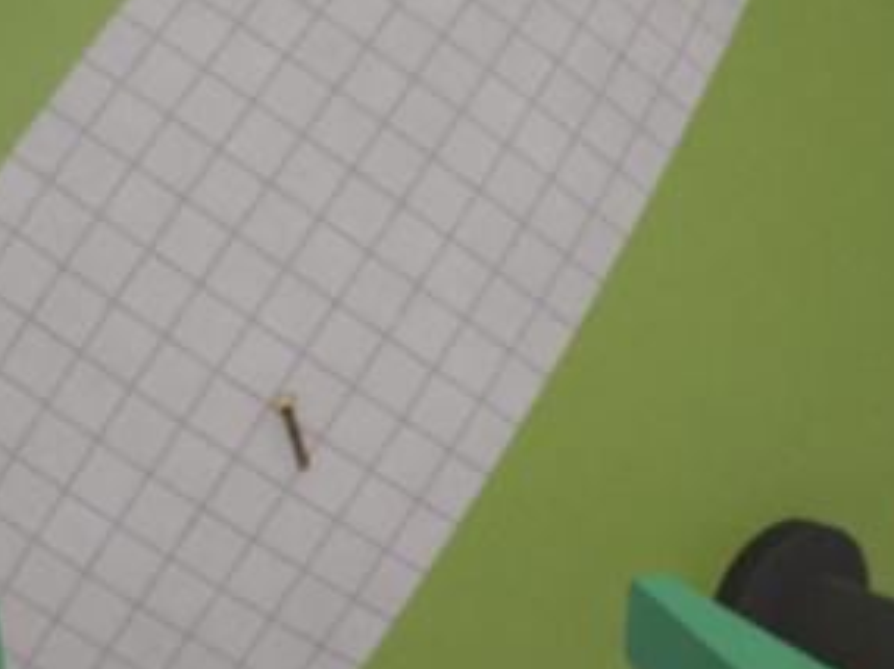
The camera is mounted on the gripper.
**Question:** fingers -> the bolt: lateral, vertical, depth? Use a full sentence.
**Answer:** My fingers reach the bolt once I move 0.5 cm to the left, 0.1 cm up and 17.3 cm forward.

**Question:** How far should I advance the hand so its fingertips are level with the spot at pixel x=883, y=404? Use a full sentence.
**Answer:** Along where the gripper points, the separation between its tips and the spot at pixel x=883, y=404 is 21.9 cm.

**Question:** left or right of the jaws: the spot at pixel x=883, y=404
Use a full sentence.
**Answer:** The lateral correction needed for the spot at pixel x=883, y=404 is to the right.

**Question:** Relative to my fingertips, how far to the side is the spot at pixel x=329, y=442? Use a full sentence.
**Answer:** Centering the tool tip on the spot at pixel x=329, y=442 calls for a sideways translation of 0.8 cm to the right.

